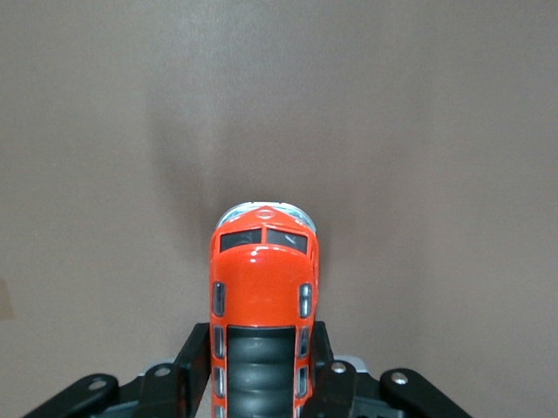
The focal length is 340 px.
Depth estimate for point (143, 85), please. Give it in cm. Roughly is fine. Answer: about 16 centimeters
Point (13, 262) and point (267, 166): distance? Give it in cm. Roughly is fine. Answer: about 14 centimeters
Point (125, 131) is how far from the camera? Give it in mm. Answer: about 162 millimeters
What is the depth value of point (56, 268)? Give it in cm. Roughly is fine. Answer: about 17 centimeters
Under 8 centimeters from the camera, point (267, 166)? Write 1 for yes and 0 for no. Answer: 0
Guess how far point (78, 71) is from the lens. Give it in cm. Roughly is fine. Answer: about 16 centimeters
